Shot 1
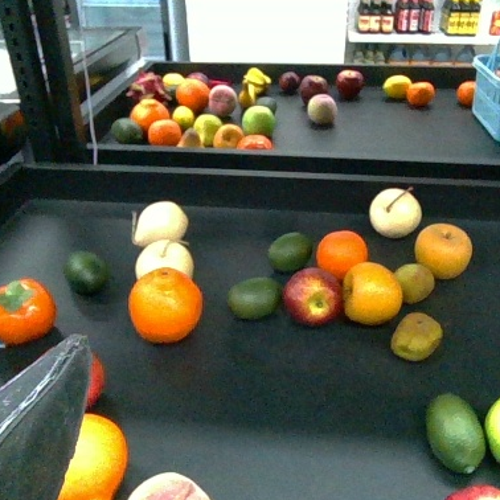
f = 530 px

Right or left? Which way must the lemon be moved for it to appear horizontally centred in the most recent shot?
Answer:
Right
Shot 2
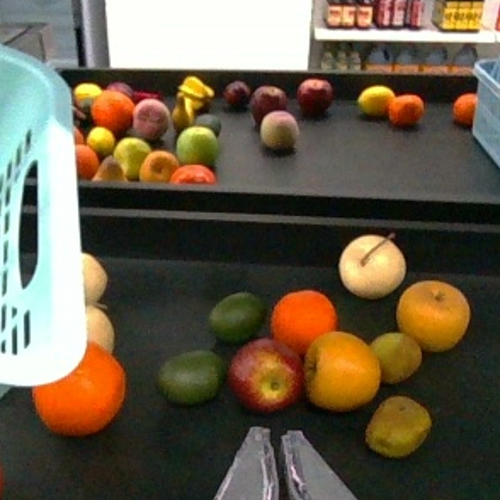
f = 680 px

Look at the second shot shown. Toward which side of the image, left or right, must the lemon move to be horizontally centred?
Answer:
Left
